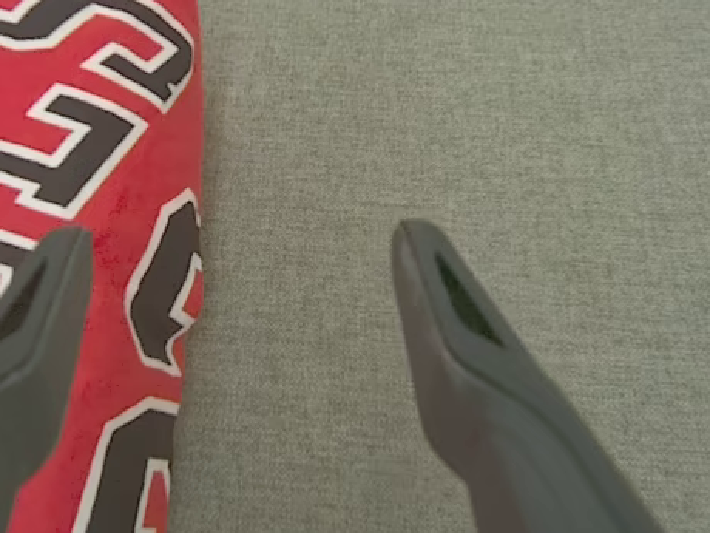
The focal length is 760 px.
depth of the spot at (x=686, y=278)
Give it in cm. 20.6
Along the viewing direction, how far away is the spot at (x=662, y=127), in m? 0.226
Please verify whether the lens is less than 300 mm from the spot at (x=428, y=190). Yes
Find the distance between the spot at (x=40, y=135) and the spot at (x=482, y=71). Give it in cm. 13.7
